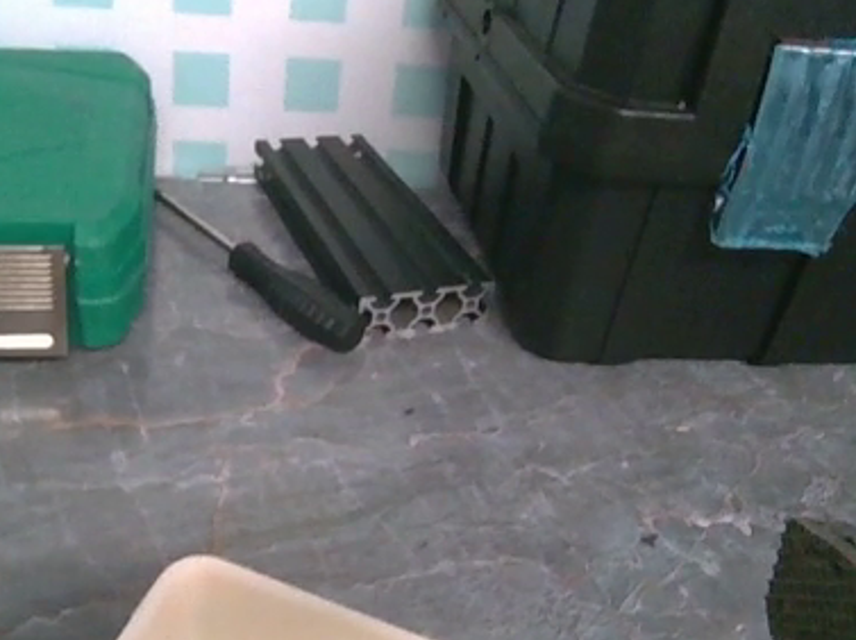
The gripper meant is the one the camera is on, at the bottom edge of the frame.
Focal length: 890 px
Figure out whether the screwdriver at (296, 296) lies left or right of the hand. Left
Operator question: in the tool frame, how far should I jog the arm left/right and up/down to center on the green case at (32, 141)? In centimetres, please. Left 13.3 cm; down 2.5 cm
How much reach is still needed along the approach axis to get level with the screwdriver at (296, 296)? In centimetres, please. 25.0 cm
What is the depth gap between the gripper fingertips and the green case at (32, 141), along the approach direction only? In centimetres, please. 27.7 cm
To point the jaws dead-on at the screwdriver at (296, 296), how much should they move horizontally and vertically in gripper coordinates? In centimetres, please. Left 2.6 cm; down 8.1 cm
